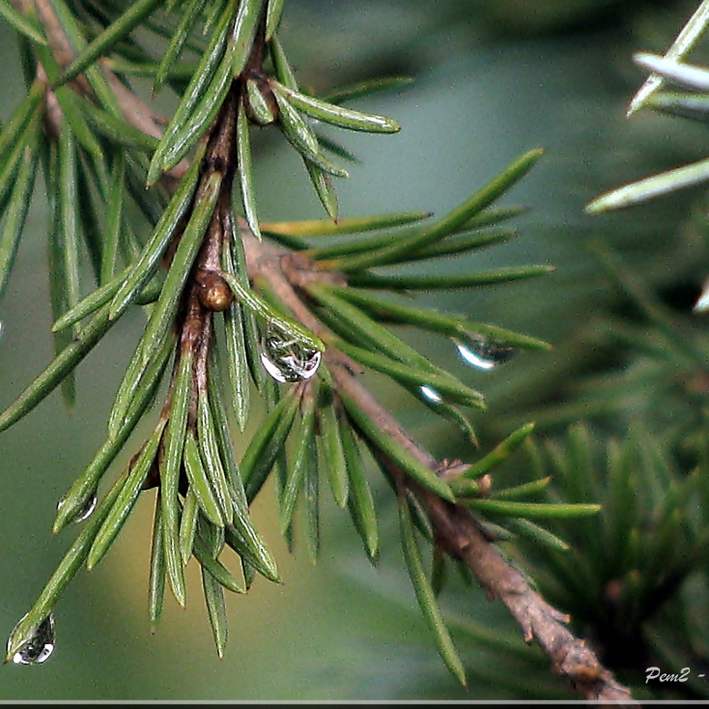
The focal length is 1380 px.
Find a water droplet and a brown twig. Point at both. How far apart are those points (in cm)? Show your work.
Water droplet: pixel (288, 356), depth ~ 11.0 cm
Brown twig: pixel (447, 513), depth ~ 12.1 cm
Offset in the image plane ~ 2.0 cm
Depth offset = 12.1 - 11.0 = 1.1 cm
Distance = sqrt(offset in the image plane**2 + depth offset**2) = sqrt(2.0**2 + 1.1**2) = 2.3 cm
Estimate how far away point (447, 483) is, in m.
0.118
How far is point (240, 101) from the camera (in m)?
0.113
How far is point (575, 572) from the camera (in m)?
0.155
